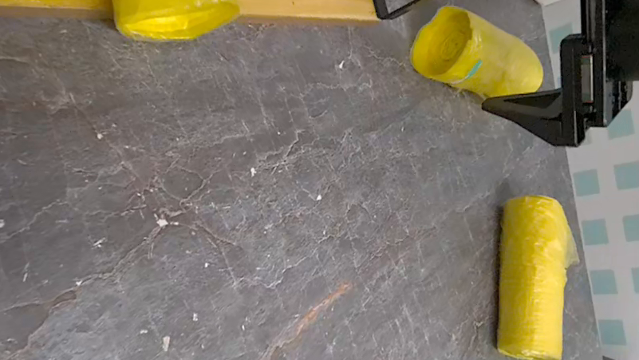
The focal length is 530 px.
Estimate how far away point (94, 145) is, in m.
0.244
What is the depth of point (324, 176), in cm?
34.0
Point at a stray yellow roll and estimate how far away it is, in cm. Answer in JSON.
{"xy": [538, 251], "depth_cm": 43.9}
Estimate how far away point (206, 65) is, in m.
0.291
